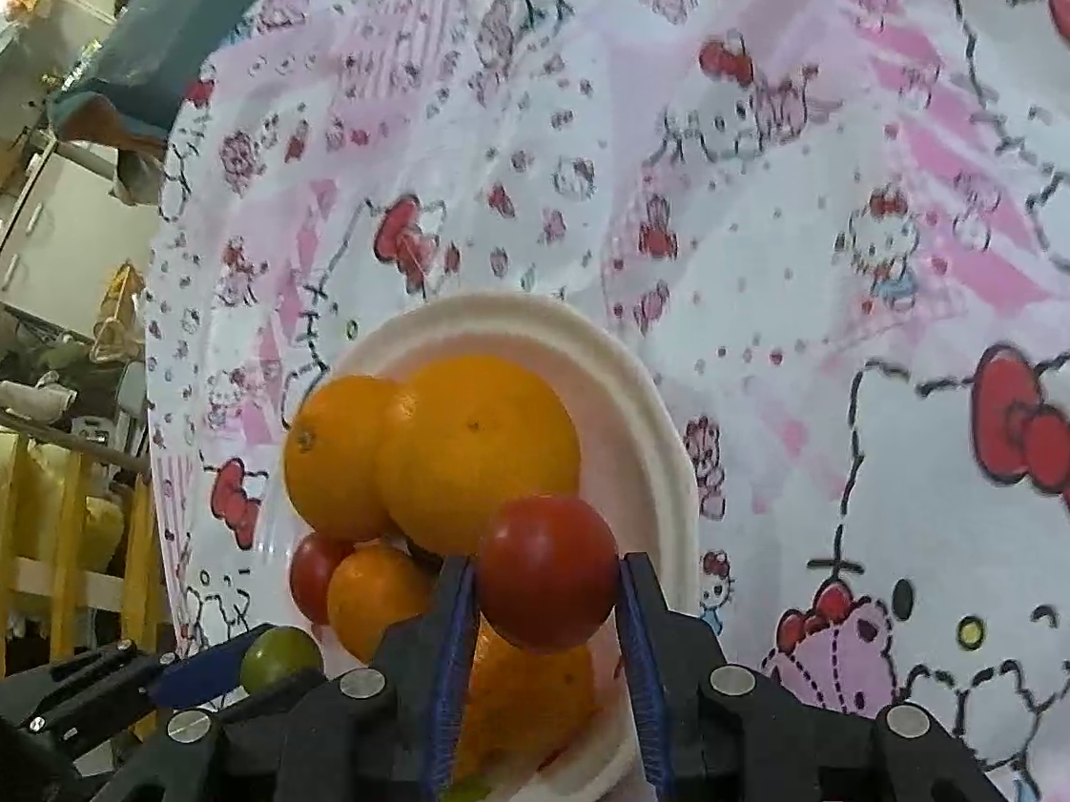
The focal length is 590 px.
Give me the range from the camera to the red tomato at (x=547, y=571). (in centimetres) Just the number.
10.8
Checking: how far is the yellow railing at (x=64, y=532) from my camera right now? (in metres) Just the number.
1.174
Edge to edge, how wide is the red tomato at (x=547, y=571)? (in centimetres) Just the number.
2.8
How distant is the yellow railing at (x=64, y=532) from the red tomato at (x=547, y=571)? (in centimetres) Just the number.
170.4
